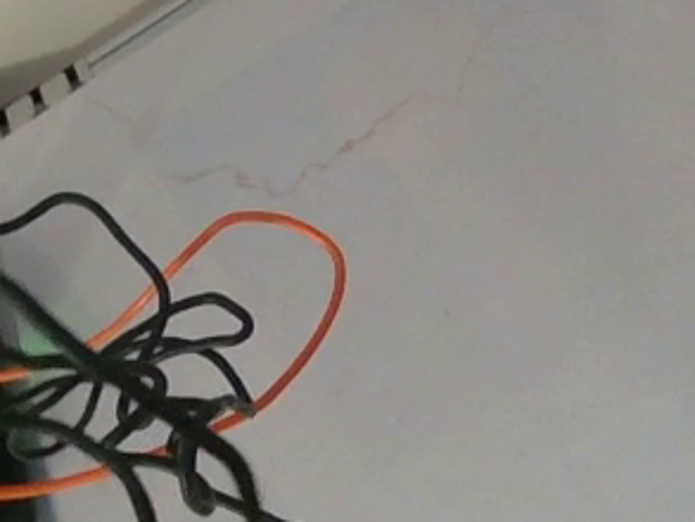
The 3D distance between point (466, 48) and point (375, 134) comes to 6 cm.
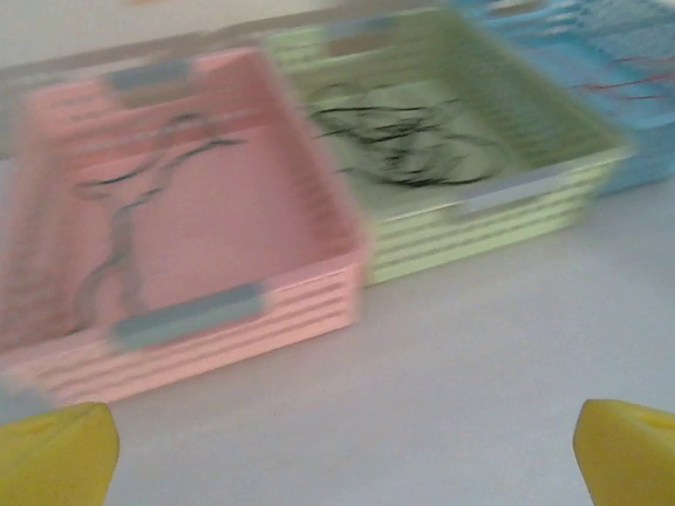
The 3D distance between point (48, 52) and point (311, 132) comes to 31 cm.
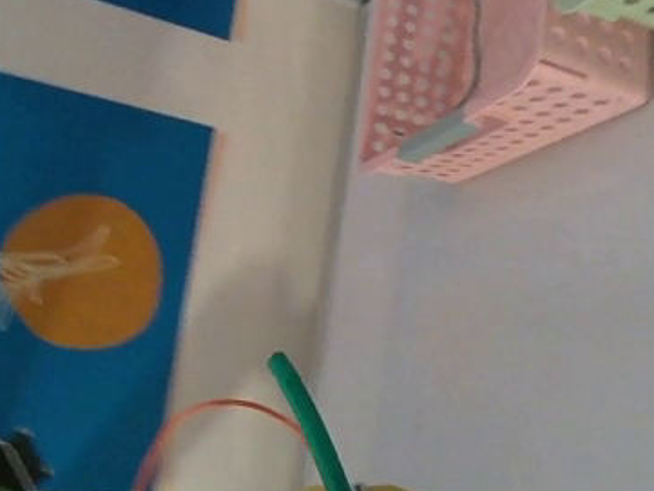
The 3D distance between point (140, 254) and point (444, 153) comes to 41 cm.
